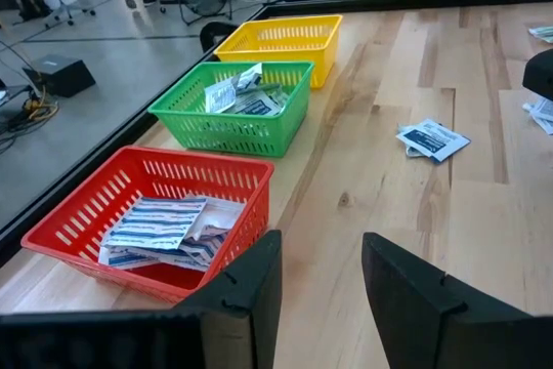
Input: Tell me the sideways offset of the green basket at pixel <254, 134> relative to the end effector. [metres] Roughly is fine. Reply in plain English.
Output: The sideways correction needed to align the end effector with the green basket at pixel <254, 134> is 0.05 m to the left.
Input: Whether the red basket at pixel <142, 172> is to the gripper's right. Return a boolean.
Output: False
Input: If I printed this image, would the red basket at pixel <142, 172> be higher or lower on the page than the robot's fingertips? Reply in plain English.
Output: In the image, the red basket at pixel <142, 172> appears higher than the robot's fingertips.
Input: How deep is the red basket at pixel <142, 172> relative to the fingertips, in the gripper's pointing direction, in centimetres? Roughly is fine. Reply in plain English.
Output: Depth-wise, along the approach, the red basket at pixel <142, 172> lies in front of the fingers by 19 cm.
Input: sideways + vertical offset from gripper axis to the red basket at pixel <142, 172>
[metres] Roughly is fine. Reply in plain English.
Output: To center the red basket at pixel <142, 172> on the tool axis, the gripper moves 0.15 m to the left and 0.04 m down.
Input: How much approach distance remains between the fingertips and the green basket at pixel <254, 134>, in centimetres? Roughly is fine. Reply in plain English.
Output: The forward distance from the fingertips along the gripper's axis to the green basket at pixel <254, 134> is 22 cm.
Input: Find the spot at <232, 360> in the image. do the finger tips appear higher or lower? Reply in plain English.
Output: The finger tips are higher in the image.
